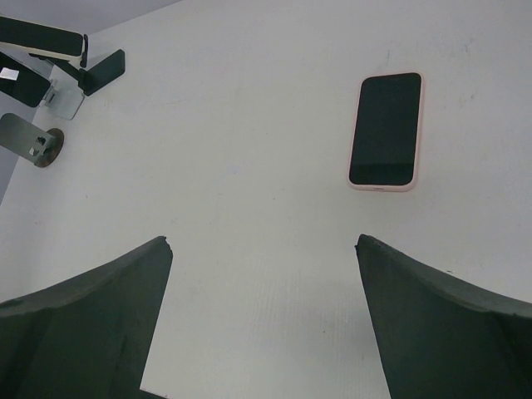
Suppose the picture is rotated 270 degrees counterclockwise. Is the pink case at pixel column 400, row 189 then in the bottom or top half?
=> Bottom.
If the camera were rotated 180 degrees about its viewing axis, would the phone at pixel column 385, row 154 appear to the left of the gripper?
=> Yes.
